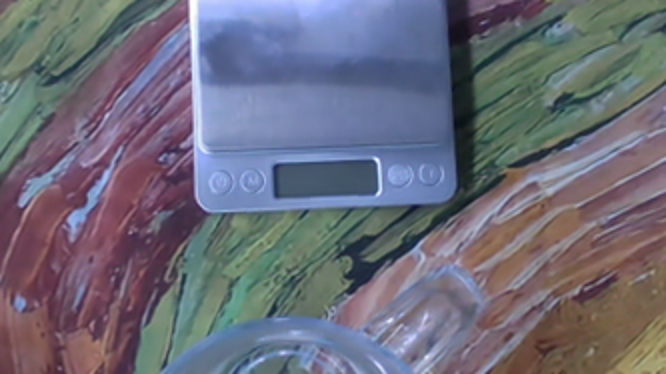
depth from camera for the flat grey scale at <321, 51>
~0.366 metres
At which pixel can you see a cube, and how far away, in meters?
Not in view
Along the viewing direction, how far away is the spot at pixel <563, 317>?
~0.372 metres
